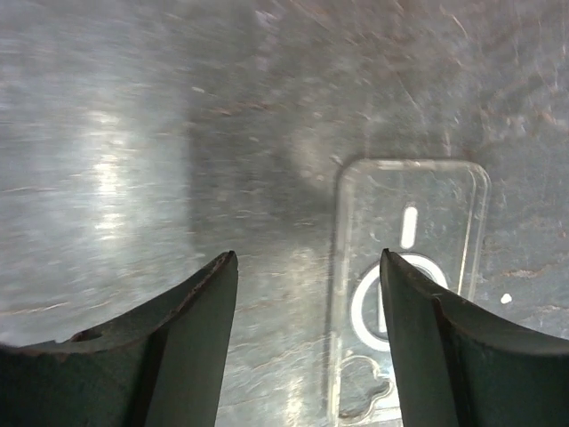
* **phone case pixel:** (x=411, y=205)
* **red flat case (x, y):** Not in frame
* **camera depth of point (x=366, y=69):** 17 cm
